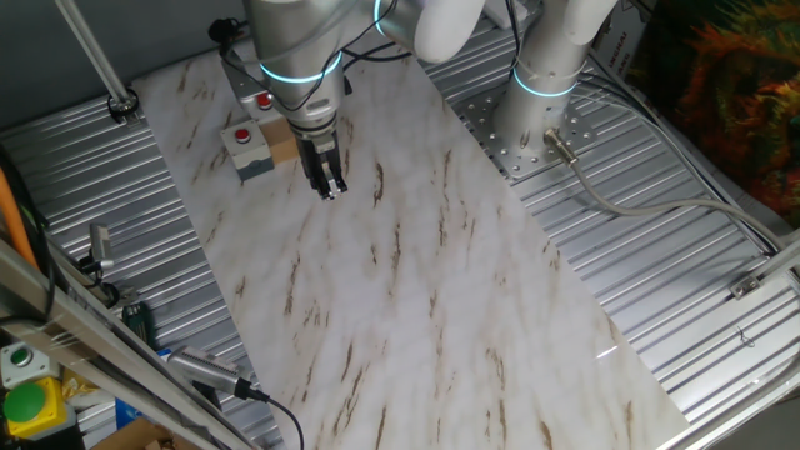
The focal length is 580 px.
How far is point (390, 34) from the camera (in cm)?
65.2
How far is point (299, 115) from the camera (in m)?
0.723
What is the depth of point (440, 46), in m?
0.628
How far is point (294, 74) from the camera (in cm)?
66.1
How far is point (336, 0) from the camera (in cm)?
60.8
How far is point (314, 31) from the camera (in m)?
0.620
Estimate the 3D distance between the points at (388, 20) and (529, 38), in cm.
46.9
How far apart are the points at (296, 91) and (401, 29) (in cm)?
14.8
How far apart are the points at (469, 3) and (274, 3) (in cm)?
20.4
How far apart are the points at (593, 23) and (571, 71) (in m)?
0.114
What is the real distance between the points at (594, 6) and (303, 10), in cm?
52.3
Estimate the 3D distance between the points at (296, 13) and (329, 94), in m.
0.135
